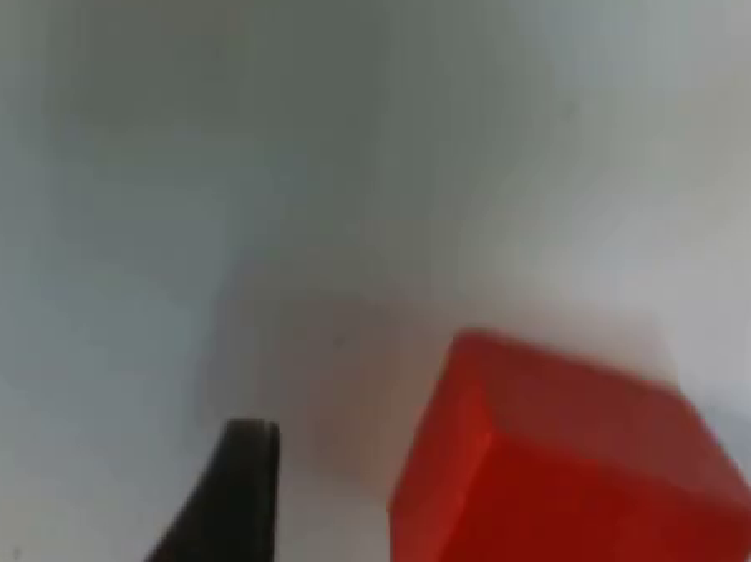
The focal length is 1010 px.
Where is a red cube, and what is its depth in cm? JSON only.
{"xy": [571, 474], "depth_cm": 16.6}
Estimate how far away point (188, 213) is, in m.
0.218
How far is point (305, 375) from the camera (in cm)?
22.4
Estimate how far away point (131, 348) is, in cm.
22.8
